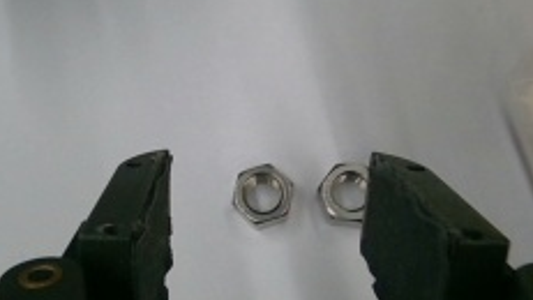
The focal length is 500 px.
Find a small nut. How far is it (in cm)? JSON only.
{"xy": [261, 178], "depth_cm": 19.2}
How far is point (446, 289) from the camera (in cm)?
7.1
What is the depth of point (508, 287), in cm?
6.9
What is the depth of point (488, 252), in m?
0.07
